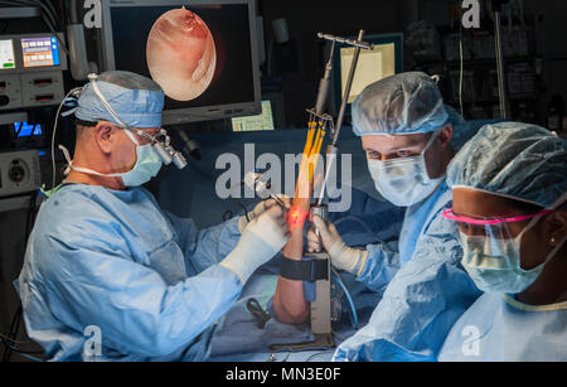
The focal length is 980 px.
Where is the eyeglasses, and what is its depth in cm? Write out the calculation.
Position in the image: (490, 219)
Opposite edges: (444, 217), (552, 211)
Size in pixels = √((552 - 444)² + (217 - 211)²) = 108 px
Physical size ≈ 18.7 cm
Distance = focal length × physical size / size in pixels = 980 × 18.7 / 108 = 169.7 cm
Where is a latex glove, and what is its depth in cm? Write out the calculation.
Position in the image: (257, 243)
Opposite edges: (234, 272), (282, 211)
Size in pixels = √((282 - 234)² + (272 - 211)²) = 78 px
Physical size ≈ 15.9 cm
Distance = focal length × physical size / size in pixels = 980 × 15.9 / 78 = 199.8 cm
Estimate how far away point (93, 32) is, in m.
2.349
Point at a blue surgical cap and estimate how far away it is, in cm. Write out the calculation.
Position in the image: (400, 106)
Opposite edges: (353, 114), (442, 100)
Size in pixels = √((442 - 353)² + (114 - 100)²) = 90 px
Physical size ≈ 18.2 cm
Distance = focal length × physical size / size in pixels = 980 × 18.2 / 90 = 198.2 cm
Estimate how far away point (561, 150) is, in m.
1.638
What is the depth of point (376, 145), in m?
2.014
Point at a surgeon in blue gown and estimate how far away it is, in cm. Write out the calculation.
Position in the image: (130, 245)
Opposite edges: (112, 73), (145, 358)
Size in pixels = √((145 - 112)² + (358 - 73)²) = 287 px
Physical size ≈ 57.2 cm
Distance = focal length × physical size / size in pixels = 980 × 57.2 / 287 = 195.3 cm
